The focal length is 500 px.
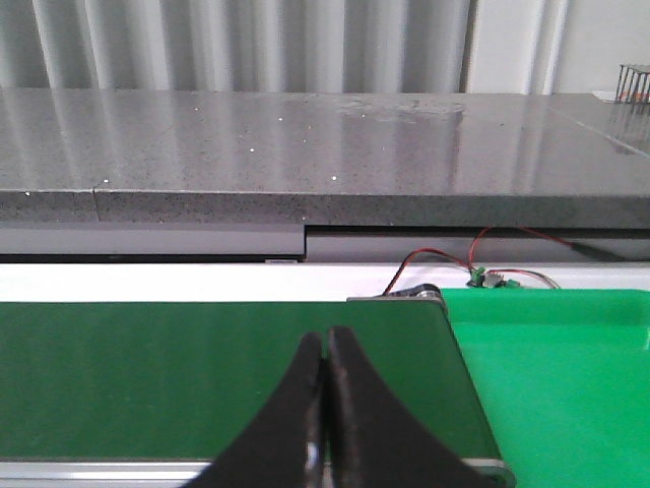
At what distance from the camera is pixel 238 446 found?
0.070m

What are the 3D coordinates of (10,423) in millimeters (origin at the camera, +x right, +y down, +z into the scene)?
(-176, 105, 277)

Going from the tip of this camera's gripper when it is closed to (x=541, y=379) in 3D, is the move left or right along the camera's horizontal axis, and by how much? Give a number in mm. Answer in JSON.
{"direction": "right", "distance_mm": 165}

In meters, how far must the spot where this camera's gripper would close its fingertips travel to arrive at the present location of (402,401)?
0.192

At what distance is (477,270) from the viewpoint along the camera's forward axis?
0.509 metres

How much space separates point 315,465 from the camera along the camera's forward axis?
0.066 metres

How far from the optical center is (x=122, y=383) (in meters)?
0.305

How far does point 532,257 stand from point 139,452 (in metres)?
0.439

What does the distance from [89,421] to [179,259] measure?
288mm

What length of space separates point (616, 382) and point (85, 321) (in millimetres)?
400

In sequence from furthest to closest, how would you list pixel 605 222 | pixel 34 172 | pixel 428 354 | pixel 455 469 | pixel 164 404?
pixel 34 172, pixel 605 222, pixel 428 354, pixel 164 404, pixel 455 469

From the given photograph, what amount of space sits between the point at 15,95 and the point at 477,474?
1.127 m

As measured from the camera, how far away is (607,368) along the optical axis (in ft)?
1.313

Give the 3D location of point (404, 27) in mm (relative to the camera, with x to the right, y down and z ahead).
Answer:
(144, -389, 948)

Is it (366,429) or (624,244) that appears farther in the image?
(624,244)

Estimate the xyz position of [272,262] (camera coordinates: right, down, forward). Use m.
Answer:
(-0.062, 0.032, 0.551)

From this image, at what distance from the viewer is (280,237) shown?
1.780ft

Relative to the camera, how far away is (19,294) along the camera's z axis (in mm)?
501

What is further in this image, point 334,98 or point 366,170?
point 334,98

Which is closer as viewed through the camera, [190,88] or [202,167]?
[202,167]

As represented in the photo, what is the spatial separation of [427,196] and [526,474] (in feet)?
0.879

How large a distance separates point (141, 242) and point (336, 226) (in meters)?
0.213

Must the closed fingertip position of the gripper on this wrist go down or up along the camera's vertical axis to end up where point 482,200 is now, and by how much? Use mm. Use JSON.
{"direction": "up", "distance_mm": 65}

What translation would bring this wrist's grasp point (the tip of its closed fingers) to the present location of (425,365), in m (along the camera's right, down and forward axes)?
(0.061, 0.052, 0.202)

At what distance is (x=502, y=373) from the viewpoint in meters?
0.396

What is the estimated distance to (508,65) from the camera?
37.97 inches

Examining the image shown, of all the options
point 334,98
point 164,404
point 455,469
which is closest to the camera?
point 455,469
